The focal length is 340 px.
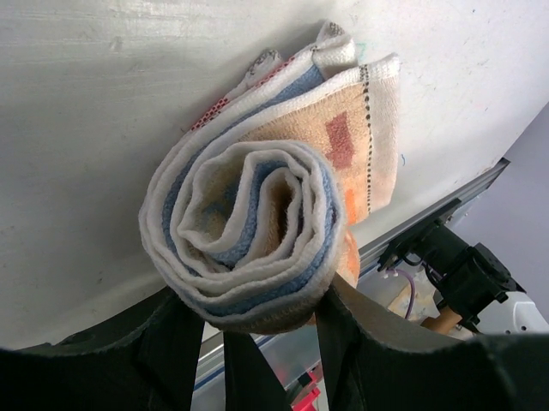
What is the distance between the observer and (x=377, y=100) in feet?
0.429

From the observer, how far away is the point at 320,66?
12.0cm

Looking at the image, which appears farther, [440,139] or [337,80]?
[440,139]

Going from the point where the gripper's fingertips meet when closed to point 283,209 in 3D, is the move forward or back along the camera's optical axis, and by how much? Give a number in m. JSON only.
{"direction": "back", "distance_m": 0.040}

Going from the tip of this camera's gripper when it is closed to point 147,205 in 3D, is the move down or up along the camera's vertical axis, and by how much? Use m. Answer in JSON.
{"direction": "up", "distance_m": 0.025}

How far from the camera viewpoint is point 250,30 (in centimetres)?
10.7

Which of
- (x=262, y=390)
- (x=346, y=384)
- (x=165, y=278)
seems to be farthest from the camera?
(x=262, y=390)

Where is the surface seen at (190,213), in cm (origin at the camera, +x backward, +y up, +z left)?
(-10.3, -0.2, 2.8)

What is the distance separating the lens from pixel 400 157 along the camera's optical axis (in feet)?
0.885

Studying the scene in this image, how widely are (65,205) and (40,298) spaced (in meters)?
0.046

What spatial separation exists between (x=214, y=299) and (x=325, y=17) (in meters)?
0.107

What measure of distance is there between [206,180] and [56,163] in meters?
0.043

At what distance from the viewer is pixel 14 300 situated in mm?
120

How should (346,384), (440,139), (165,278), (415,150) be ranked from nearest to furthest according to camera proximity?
(346,384)
(165,278)
(415,150)
(440,139)

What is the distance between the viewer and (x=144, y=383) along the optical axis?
0.070 m

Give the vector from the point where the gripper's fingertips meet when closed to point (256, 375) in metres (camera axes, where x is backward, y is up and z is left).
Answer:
(-0.033, -0.067, 0.005)

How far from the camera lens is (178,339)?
0.310 feet

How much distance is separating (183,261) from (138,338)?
0.106ft

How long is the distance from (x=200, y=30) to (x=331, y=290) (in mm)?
88

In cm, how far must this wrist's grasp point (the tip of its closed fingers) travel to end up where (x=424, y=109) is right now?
17.1

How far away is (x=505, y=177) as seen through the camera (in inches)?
26.74

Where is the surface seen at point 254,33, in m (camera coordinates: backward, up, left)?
(-0.109, 0.057, 0.008)

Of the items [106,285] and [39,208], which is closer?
[39,208]

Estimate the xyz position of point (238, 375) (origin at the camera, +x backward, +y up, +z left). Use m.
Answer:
(-0.170, -0.086, 0.021)

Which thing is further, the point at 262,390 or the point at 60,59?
the point at 262,390

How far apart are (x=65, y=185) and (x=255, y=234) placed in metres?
0.061

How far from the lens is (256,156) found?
0.102 m
